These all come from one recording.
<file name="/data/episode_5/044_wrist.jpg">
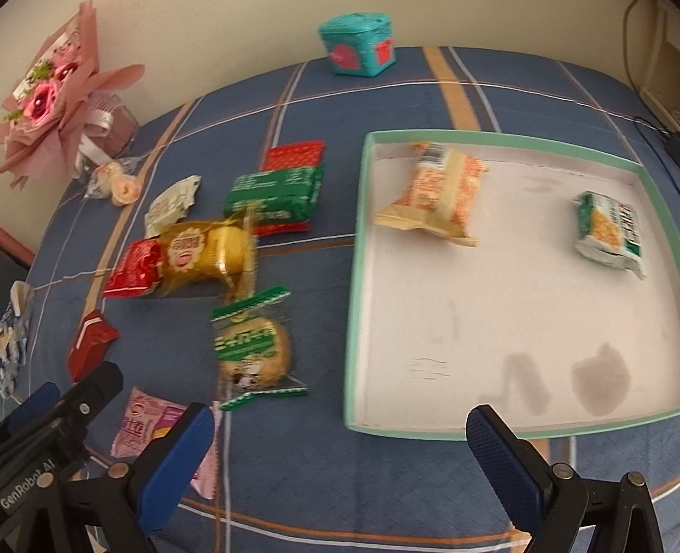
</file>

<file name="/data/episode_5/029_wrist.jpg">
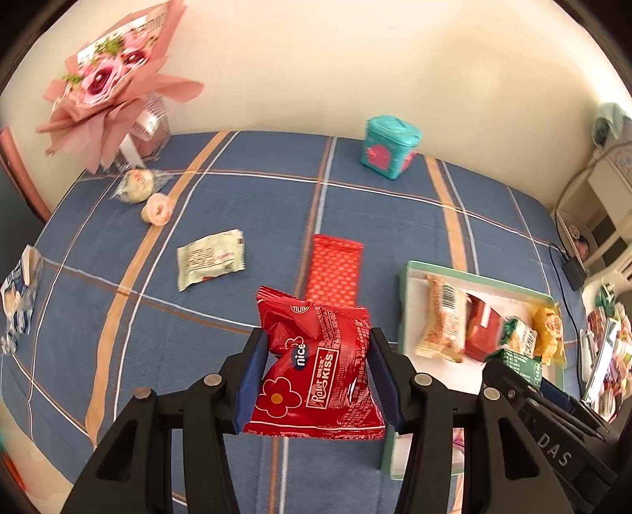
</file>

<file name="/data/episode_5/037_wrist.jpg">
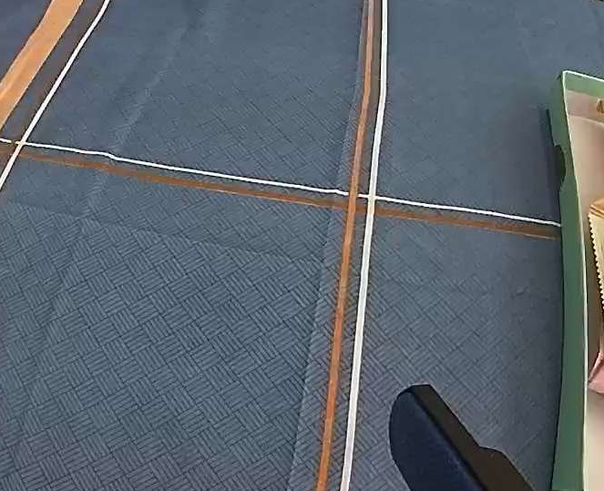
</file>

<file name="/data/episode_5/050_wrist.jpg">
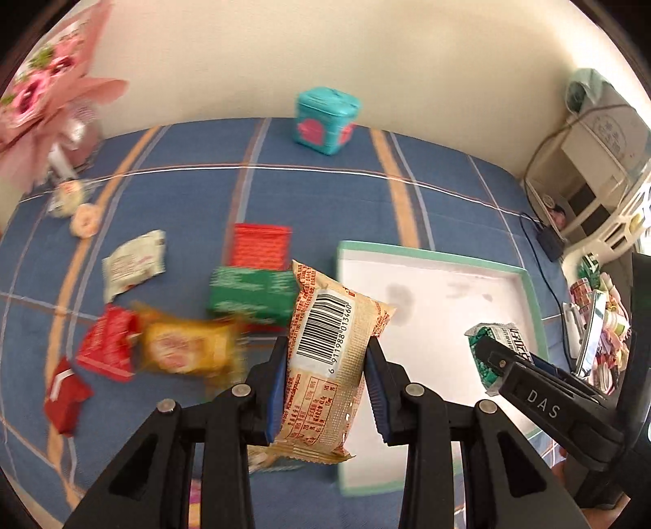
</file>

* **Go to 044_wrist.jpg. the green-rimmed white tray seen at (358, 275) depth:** 7.3 inches.
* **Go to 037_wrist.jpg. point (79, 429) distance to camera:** 8.5 inches.
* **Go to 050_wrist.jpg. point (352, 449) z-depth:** 7.2 inches.
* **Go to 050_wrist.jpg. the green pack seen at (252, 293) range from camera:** 7.7 inches.
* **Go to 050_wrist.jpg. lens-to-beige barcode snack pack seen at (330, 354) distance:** 4.2 inches.
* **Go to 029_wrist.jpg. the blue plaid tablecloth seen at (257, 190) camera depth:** 13.2 inches.
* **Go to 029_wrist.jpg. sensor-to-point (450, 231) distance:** 12.7 inches.
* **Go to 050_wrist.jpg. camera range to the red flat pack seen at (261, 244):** 9.9 inches.
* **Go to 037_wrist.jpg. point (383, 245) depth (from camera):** 10.6 inches.
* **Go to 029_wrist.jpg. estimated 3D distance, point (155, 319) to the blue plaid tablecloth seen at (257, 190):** 8.8 inches.
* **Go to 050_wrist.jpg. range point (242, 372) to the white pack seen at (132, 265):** 6.4 inches.
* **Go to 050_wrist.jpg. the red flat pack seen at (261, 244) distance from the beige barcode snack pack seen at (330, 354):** 6.9 inches.
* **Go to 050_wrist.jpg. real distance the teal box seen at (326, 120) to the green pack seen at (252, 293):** 10.1 inches.
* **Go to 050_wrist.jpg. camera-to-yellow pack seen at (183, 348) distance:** 6.2 inches.
